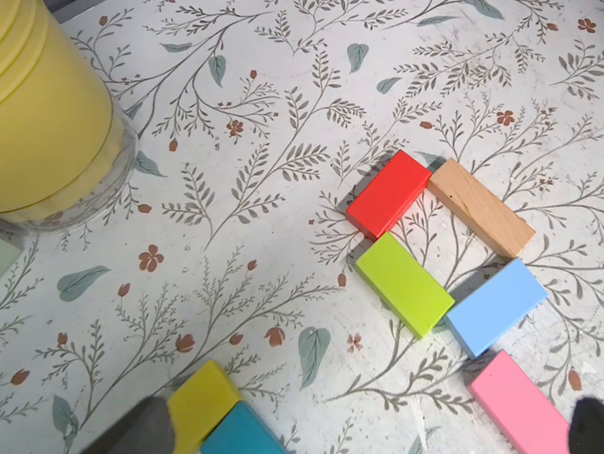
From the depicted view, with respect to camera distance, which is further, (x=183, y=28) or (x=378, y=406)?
(x=183, y=28)

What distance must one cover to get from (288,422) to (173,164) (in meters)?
0.188

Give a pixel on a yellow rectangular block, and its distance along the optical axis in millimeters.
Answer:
[202, 406], 261 millimeters

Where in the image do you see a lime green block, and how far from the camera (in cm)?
[404,284], 26.5 cm

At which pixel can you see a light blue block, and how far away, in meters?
(497, 305), 0.252 meters

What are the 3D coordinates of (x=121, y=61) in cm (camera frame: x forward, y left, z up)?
(37.8, 15.0, 13.4)

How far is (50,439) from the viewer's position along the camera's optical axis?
0.925 ft

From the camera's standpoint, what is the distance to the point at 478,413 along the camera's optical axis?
0.248m

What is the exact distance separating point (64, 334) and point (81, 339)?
12 millimetres

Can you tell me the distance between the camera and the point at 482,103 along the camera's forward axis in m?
0.318

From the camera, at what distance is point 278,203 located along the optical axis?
0.313 meters

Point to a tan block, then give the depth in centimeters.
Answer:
(481,207), 27.5 centimeters

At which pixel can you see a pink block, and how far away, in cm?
(521, 415), 23.1 cm

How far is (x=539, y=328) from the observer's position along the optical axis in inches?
10.12

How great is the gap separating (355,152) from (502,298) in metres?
0.142

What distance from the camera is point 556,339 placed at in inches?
9.97

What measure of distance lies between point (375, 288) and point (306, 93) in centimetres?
16.2

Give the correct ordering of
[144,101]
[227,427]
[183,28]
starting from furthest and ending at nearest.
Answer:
[183,28], [144,101], [227,427]

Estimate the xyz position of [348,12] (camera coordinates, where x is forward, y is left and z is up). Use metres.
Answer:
(0.368, -0.043, 0.183)

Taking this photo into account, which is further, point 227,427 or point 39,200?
point 39,200

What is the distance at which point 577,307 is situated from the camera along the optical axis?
257mm

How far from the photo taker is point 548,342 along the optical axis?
254 mm

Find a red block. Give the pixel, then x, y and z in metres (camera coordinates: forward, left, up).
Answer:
[389,192], at (0.287, -0.062, 0.023)
